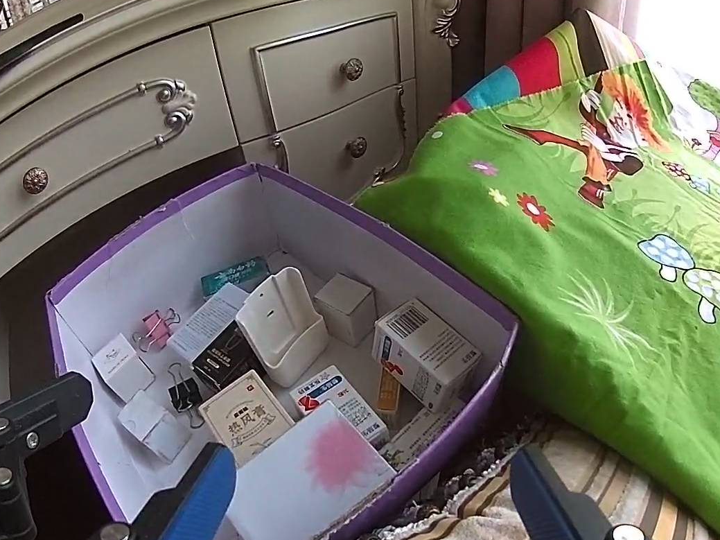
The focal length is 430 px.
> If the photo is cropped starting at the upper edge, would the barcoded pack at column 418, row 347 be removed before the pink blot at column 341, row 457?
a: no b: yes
b
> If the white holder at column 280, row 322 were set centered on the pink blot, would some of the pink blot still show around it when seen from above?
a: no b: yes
a
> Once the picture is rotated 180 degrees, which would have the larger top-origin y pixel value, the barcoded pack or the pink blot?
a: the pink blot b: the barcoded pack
b
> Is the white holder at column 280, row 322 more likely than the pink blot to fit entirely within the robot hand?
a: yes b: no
b
